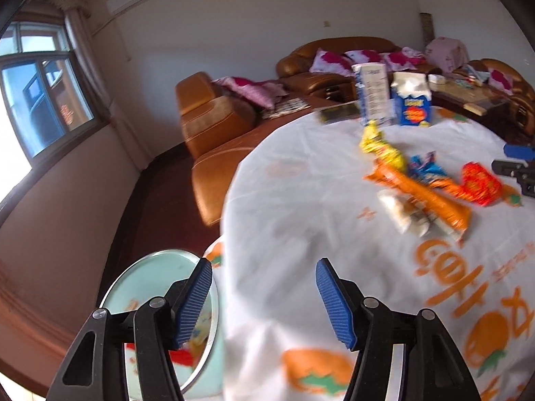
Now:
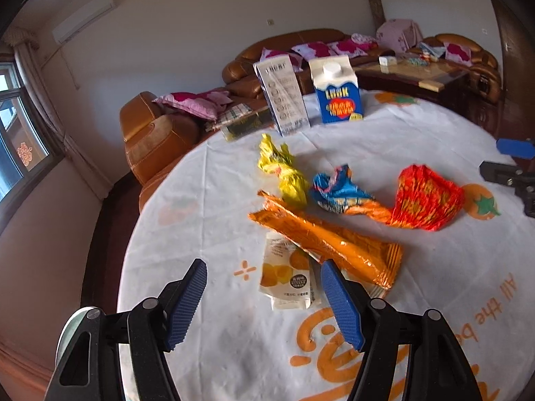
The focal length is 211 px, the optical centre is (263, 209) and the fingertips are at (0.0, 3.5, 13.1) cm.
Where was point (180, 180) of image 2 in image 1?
[281, 145]
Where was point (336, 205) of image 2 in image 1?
[424, 179]
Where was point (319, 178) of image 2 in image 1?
[413, 158]
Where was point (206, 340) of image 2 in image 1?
[347, 262]
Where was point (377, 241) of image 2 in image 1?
[456, 202]
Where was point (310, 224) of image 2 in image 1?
[416, 185]
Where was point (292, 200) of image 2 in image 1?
[397, 170]
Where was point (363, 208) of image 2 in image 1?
[443, 183]
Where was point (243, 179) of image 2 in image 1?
[346, 152]
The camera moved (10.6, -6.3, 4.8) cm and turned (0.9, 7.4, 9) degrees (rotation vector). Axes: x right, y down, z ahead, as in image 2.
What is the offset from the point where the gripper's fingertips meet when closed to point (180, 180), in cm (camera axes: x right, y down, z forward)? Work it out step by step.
Match in image 1: (281, 145)
Lens distortion: too large to triangulate
Depth by eye ≈ 33.7 cm
Right of the camera ≈ -14.0 cm
Down from the camera ≈ -5.0 cm
From the fingertips = (right, down, depth) − fingertips = (-14.0, -5.0, 33.7) − (0.0, 3.5, 13.1) = (-14.0, -8.5, 20.6) cm
Would the fingertips close on that exact spot? no
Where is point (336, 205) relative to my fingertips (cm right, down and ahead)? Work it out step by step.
Match in image 1: (424, 179)
Lens distortion: too large to triangulate
Depth by eye ≈ 18.9 cm
Right of the camera ≈ 6.8 cm
Down from the camera ≈ -0.4 cm
From the fingertips = (right, down, depth) − fingertips = (6.8, -0.4, 18.9) − (0.0, 3.5, 13.1) = (6.8, -3.9, 5.8) cm
Would the fingertips close on that exact spot? no
